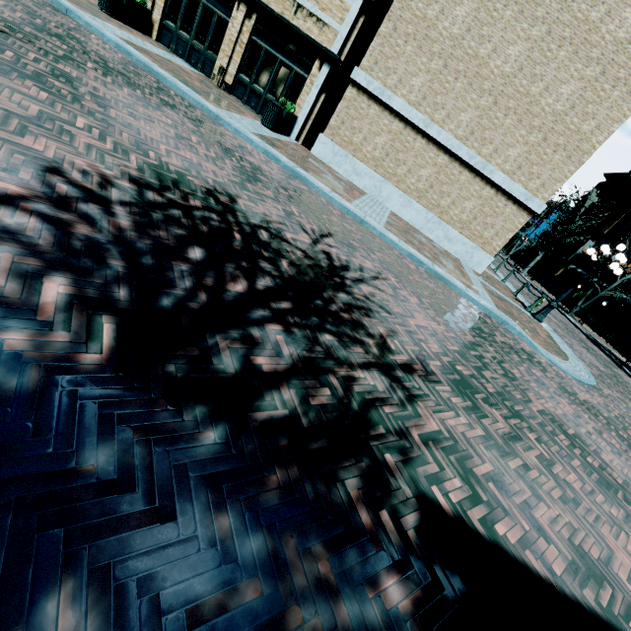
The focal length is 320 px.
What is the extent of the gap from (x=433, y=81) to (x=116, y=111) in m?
11.7

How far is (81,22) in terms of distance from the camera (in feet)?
28.7

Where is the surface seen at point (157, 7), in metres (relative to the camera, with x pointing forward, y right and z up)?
(13.34, -6.69, 13.02)

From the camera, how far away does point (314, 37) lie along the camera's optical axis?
487 inches

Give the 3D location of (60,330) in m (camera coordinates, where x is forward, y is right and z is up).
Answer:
(1.91, -1.54, -0.09)

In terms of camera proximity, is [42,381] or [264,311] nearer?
[42,381]

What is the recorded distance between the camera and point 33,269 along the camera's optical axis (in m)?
2.12

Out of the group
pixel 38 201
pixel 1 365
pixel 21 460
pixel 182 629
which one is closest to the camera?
pixel 182 629

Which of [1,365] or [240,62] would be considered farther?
[240,62]

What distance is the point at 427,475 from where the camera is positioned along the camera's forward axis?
2.70 meters

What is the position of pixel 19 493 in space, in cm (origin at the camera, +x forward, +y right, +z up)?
(130, -122, -73)

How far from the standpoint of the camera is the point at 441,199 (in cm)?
1355

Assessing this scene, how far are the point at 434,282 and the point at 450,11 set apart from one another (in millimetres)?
10293

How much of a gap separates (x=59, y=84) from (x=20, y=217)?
393cm

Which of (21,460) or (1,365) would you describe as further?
(1,365)

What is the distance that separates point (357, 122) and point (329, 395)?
13.7m

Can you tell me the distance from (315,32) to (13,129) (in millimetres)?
13258

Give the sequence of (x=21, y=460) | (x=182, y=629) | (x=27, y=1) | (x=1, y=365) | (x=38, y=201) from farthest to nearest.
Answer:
(x=27, y=1) > (x=38, y=201) > (x=1, y=365) > (x=21, y=460) > (x=182, y=629)

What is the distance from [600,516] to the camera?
3.81 m

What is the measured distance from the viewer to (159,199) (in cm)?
375

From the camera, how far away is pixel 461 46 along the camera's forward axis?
11406mm

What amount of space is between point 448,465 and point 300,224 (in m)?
4.61

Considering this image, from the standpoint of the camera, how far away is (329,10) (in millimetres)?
11898
